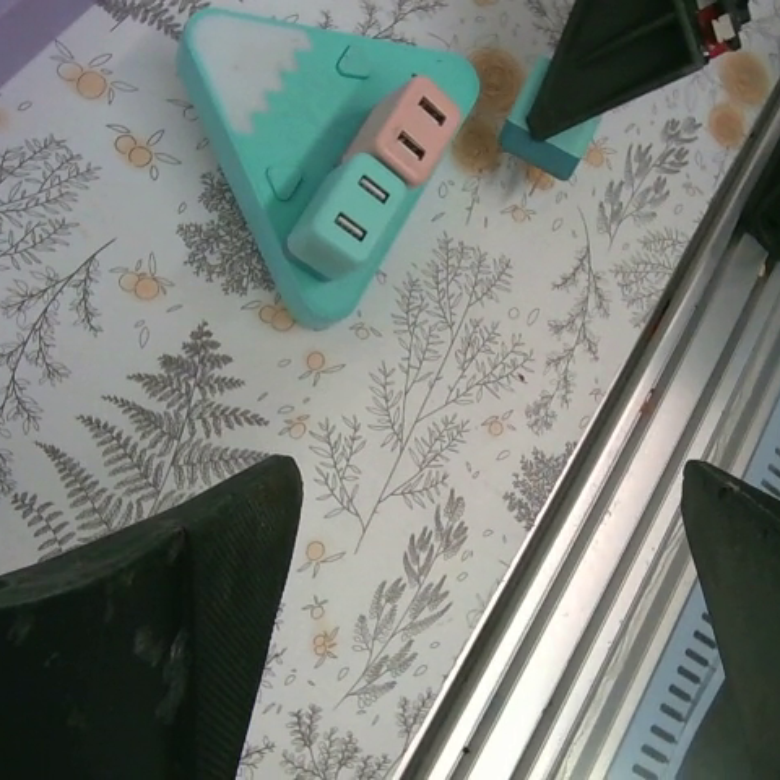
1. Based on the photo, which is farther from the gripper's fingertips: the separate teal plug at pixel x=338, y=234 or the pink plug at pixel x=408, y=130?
the pink plug
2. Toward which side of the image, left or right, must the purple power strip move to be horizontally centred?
right
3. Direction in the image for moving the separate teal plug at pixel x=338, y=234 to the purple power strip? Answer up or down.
up
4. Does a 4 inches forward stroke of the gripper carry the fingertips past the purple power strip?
no
